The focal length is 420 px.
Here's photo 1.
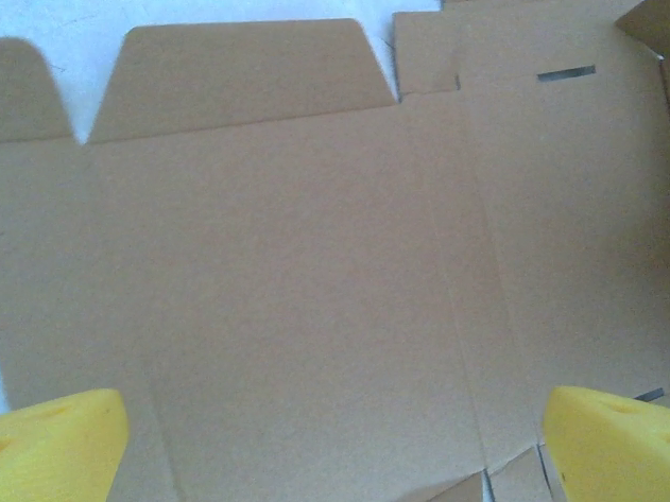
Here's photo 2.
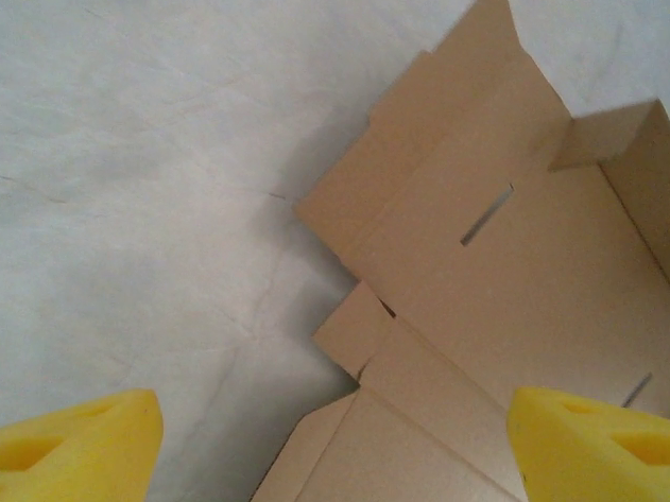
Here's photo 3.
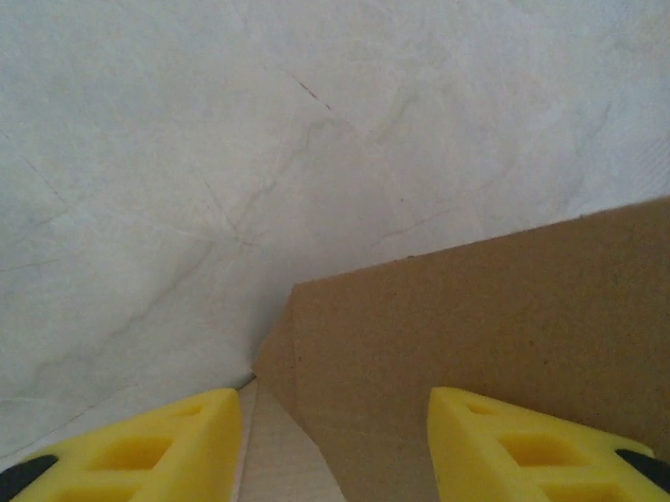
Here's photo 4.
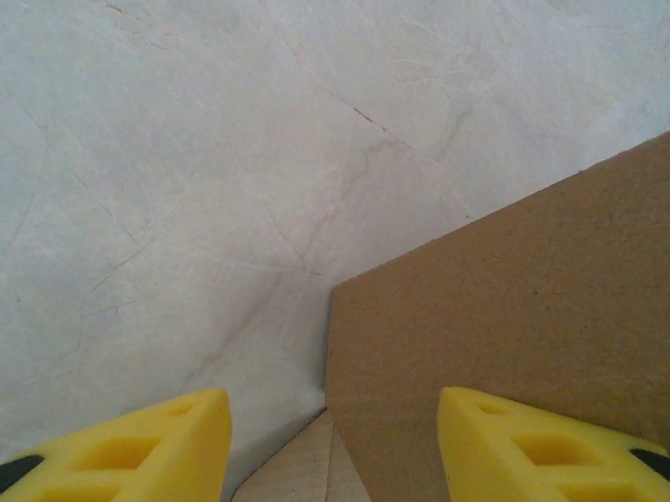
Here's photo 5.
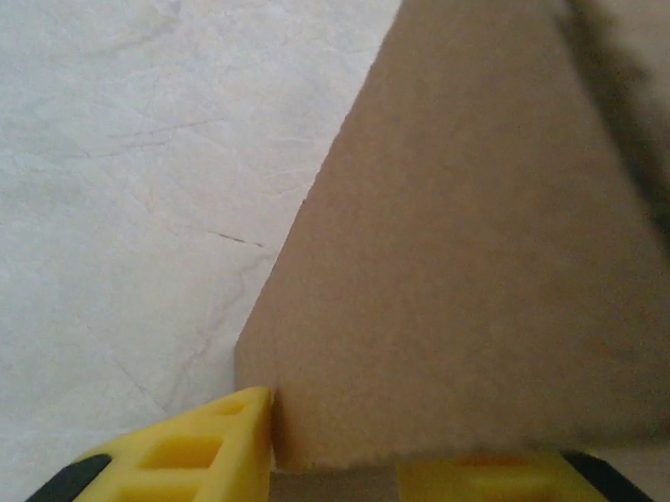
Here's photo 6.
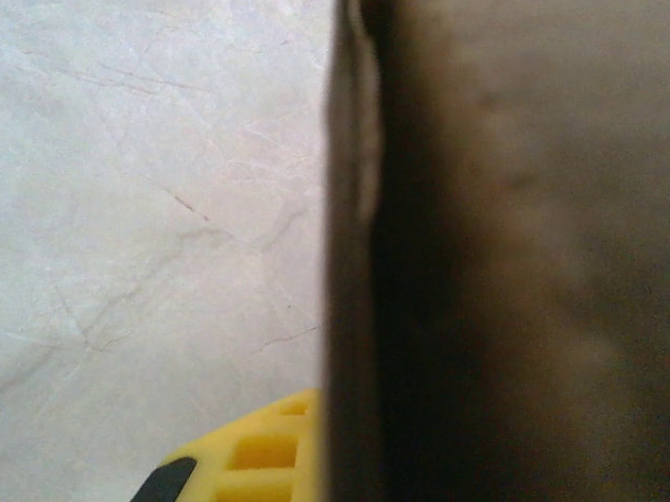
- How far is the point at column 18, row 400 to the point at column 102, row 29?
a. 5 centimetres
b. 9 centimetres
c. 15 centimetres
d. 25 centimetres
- c
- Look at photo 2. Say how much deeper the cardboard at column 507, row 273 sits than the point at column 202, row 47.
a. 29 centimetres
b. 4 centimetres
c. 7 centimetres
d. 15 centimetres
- b
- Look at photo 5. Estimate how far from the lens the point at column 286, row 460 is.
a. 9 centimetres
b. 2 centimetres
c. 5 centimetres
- a
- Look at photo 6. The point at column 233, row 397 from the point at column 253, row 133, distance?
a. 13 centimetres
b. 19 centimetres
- a
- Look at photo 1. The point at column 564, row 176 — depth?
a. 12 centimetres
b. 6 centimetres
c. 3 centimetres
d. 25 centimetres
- d
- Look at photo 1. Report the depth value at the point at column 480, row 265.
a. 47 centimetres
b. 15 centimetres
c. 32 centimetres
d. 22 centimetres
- d
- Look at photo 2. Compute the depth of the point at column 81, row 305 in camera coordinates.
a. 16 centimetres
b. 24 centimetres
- a
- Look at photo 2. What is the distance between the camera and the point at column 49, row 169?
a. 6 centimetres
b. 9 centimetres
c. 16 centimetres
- c
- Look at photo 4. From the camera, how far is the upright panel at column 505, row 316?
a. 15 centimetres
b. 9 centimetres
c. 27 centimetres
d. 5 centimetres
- b
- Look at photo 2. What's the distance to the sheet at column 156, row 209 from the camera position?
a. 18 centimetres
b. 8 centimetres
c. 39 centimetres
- a
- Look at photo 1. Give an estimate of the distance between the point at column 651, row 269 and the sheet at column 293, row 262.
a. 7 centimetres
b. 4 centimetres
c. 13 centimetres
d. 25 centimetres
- d
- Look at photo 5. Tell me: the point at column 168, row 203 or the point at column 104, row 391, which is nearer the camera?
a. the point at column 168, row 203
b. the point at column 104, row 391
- b
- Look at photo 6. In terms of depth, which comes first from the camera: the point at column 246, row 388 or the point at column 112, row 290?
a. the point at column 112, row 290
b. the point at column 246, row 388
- a
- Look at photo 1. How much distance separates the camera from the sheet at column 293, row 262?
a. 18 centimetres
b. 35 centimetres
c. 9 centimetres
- a
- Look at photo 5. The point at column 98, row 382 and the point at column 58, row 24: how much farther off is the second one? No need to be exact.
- 6 centimetres.
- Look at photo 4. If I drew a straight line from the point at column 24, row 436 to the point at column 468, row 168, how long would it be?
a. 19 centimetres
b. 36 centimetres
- a
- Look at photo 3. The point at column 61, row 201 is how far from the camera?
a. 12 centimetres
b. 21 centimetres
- a
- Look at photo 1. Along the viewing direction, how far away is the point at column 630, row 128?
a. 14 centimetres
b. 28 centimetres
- b
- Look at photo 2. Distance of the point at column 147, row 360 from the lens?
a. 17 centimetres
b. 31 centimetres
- a
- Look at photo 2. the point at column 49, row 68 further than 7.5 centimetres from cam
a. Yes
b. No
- a
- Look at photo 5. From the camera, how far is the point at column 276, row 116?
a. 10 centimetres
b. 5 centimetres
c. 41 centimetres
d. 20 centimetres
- d
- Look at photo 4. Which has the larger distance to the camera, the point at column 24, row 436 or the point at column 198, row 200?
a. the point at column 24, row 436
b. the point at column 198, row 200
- b
